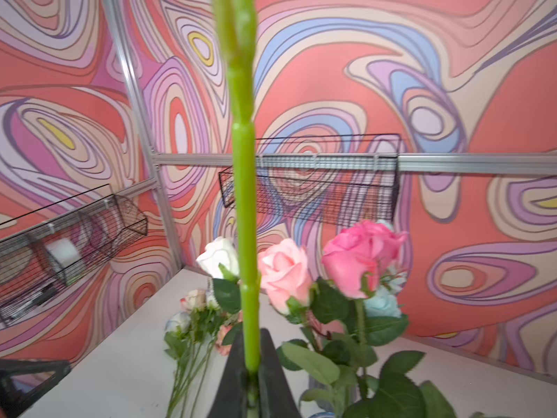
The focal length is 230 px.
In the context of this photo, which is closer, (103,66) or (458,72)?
(458,72)

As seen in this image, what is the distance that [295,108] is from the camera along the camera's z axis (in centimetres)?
61.4

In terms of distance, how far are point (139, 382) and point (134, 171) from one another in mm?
620

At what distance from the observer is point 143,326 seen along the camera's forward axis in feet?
2.372

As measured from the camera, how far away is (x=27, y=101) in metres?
0.507

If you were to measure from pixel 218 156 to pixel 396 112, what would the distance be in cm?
48.0

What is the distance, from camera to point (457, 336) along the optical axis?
2.179 feet

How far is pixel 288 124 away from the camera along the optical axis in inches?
25.00

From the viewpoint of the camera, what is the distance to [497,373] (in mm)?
603

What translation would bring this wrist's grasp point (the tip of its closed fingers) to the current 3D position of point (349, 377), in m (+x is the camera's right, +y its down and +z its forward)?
(0.080, 0.101, 0.143)

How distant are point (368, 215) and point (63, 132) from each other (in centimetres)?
86.2

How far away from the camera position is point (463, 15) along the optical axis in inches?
17.81

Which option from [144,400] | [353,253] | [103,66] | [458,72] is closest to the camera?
[353,253]

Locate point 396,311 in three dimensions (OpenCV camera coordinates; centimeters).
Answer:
(12.9, 10.7, 28.2)

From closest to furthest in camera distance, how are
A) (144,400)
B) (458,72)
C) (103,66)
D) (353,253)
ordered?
(353,253)
(458,72)
(144,400)
(103,66)

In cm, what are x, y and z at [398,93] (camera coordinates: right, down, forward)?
(24.5, -22.8, 52.6)

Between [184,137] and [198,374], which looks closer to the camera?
[198,374]

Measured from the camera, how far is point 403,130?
0.547 meters

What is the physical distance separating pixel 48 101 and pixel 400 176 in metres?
0.913

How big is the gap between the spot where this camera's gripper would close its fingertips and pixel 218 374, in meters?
0.621

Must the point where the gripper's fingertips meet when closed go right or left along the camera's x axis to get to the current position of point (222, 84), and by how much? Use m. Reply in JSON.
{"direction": "left", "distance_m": 0.153}

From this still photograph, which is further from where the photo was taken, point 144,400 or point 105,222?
point 105,222

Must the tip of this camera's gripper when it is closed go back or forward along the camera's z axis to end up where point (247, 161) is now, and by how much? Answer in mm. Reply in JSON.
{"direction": "back", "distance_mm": 44}

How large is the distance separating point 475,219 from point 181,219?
902 millimetres

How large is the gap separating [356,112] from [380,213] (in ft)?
0.794

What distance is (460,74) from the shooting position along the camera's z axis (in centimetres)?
48.1

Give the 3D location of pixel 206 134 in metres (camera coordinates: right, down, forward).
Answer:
(-0.241, -0.228, 0.738)
